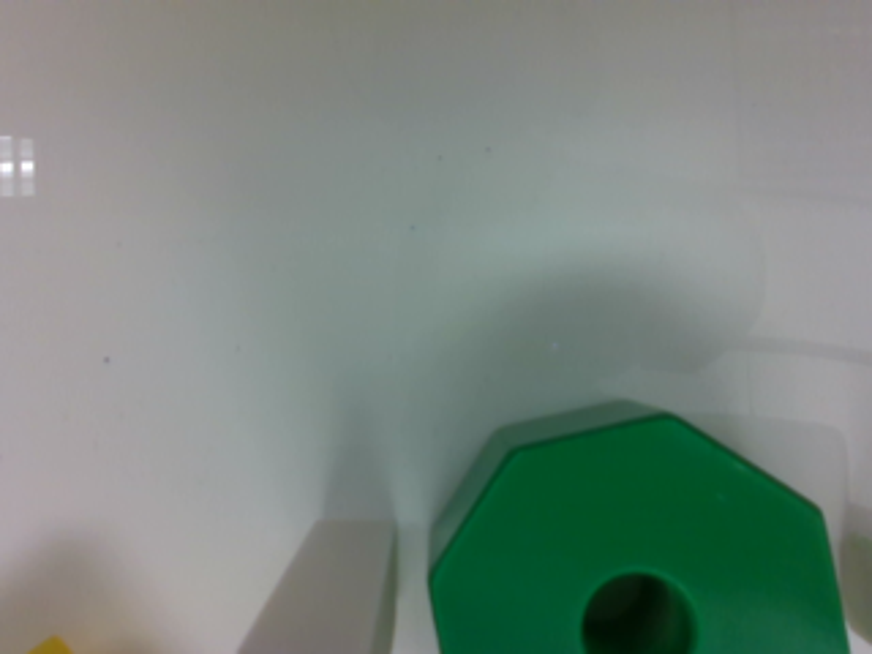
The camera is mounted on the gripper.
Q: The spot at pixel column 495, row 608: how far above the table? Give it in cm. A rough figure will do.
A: About 3 centimetres.
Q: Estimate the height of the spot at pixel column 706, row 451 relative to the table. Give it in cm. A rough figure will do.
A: About 3 centimetres.
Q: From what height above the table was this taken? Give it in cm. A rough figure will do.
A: About 15 centimetres.
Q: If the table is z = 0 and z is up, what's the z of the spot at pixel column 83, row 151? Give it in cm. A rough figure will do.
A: About 0 centimetres.
